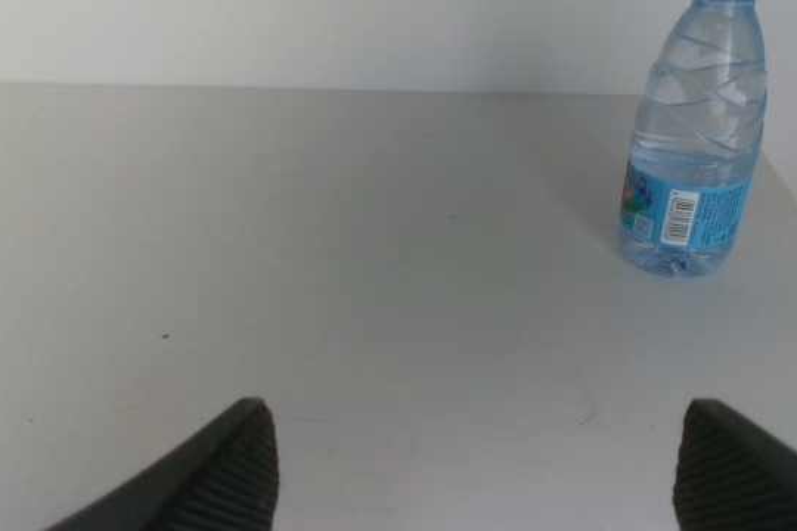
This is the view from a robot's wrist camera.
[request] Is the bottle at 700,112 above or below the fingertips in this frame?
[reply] above
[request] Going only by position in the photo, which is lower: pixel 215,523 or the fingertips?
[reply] pixel 215,523
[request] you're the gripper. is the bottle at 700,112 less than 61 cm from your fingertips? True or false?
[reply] true
